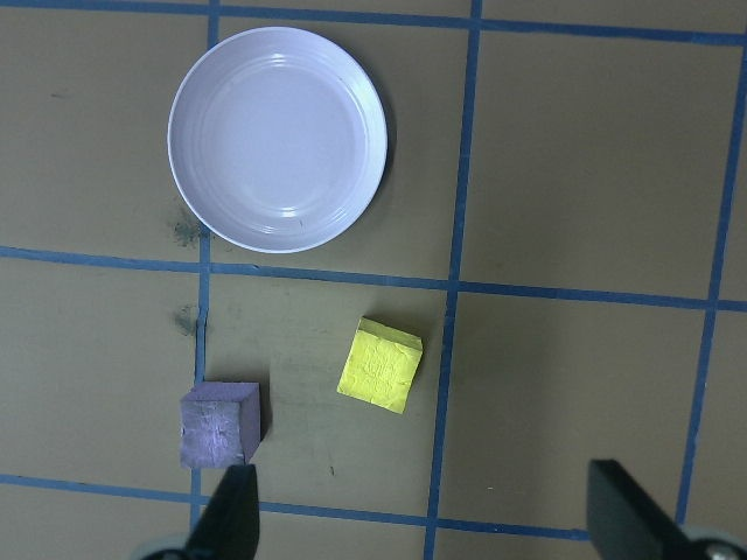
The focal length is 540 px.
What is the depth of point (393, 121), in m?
0.502
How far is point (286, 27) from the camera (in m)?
0.499
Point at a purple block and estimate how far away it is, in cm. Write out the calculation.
Position in the image: (218, 411)
Edge pixels: (220, 383), (220, 467)
Apparent size = 467 − 383 = 84 px
Real size ≈ 7.7 cm
Distance = focal length × real size / apparent size = 540 × 7.7 / 84 = 49.5 cm
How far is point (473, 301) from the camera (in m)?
0.515
